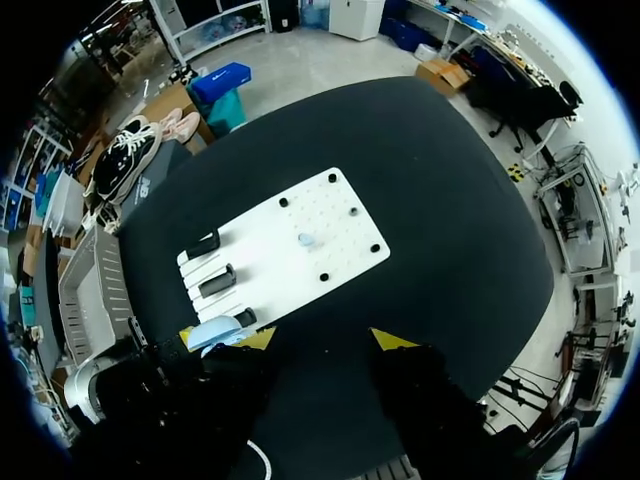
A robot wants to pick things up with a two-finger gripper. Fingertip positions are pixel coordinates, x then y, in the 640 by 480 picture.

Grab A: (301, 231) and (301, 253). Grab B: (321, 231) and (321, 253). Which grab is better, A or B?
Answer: A

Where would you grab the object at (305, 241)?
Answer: [[294, 247], [320, 237]]

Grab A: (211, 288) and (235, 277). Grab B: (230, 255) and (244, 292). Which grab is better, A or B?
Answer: B

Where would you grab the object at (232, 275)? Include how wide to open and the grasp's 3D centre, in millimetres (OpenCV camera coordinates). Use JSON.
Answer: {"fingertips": [[217, 269], [230, 296]], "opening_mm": 43, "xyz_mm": [-143, 45, 273]}

